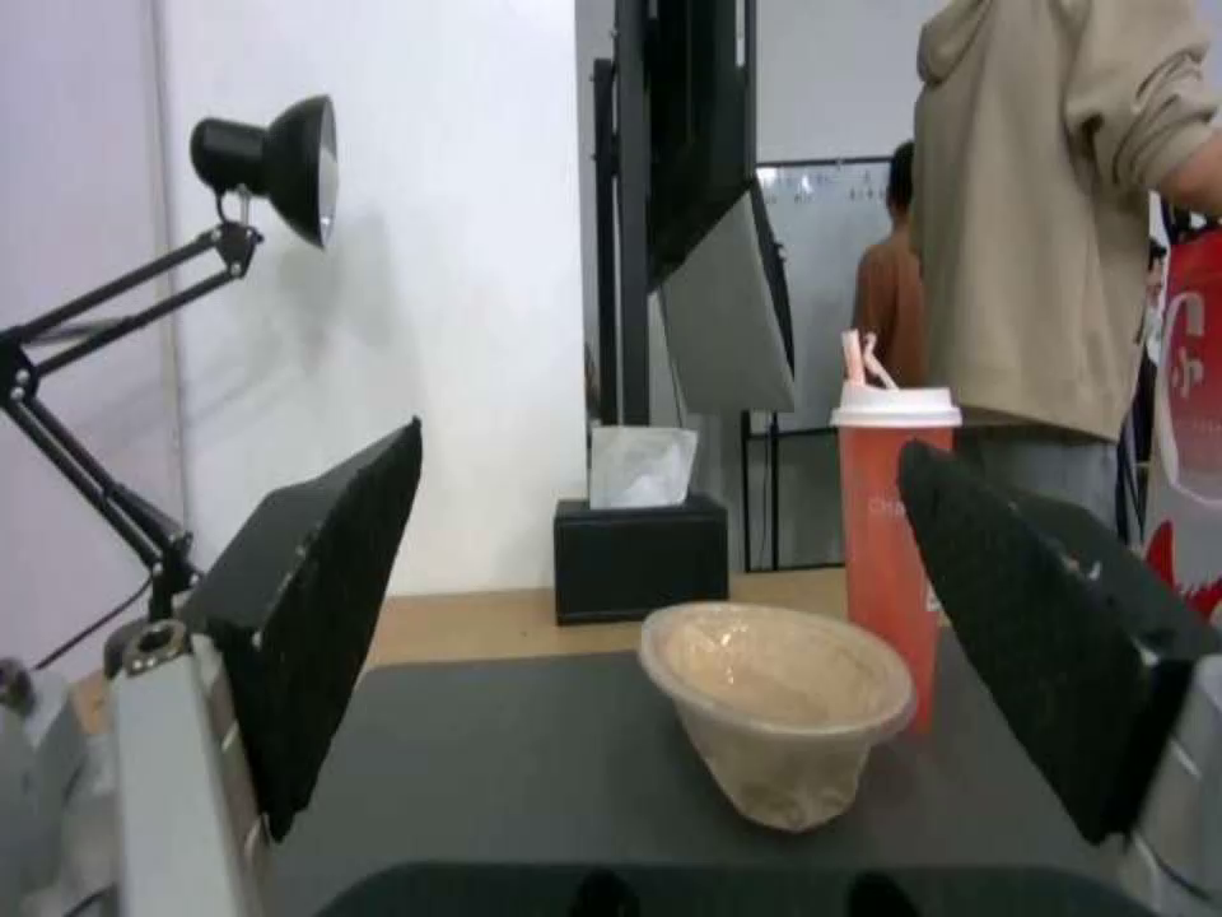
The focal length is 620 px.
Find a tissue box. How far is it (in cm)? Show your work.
Location: (625, 562)
Endpoints: (555, 562), (728, 554)
Size in pixels = sqrt((728 - 555)^2 + (562 - 554)^2) = 173 px
Real size ≈ 19.3 cm
Depth = focal length * real size / size in pixels = 620 * 19.3 / 173 = 69.2 cm
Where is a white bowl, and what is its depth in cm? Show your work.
Location: (787, 696)
Endpoints: (734, 604), (855, 793)
Size in pixels = sqrt((855 - 734)^2 + (793 - 604)^2) = 224 px
Real size ≈ 16.0 cm
Depth = focal length * real size / size in pixels = 620 * 16.0 / 224 = 44.3 cm
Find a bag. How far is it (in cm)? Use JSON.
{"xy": [1185, 462], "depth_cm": 53.7}
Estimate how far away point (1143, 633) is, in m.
0.082
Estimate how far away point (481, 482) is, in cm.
83.2
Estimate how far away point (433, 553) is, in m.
0.830
